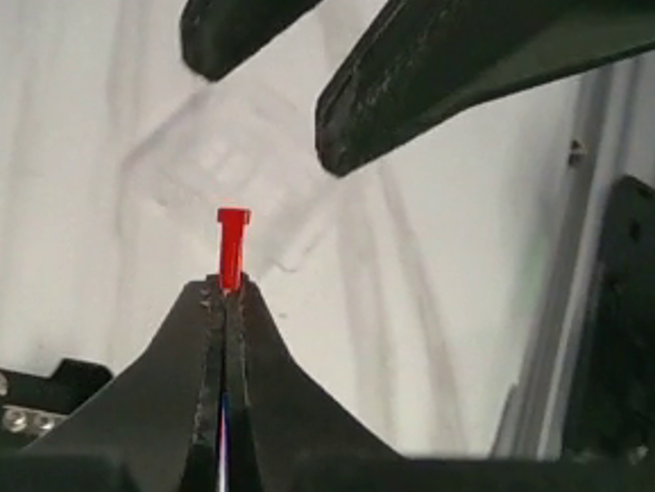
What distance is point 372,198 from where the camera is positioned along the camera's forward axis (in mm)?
474

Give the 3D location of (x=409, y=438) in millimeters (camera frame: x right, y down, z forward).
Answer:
(35, 86, 411)

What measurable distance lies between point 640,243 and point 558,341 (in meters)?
0.09

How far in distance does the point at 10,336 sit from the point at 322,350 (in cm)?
14.1

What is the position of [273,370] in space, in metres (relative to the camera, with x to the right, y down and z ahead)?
(-0.006, 0.014, 0.103)

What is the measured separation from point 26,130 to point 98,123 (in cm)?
3.6

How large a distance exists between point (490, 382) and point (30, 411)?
0.752 feet

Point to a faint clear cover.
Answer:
(225, 162)

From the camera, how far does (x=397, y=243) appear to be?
467 millimetres

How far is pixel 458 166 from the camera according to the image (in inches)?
20.36

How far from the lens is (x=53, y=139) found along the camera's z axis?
405mm

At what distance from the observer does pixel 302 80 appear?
0.50 metres

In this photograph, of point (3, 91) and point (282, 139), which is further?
point (282, 139)

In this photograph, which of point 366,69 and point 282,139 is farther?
point 282,139

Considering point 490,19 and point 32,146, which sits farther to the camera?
point 32,146

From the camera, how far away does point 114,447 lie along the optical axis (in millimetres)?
80

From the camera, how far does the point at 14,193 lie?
1.253 ft

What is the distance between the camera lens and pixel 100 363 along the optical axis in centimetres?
32.7

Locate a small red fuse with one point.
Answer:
(232,243)
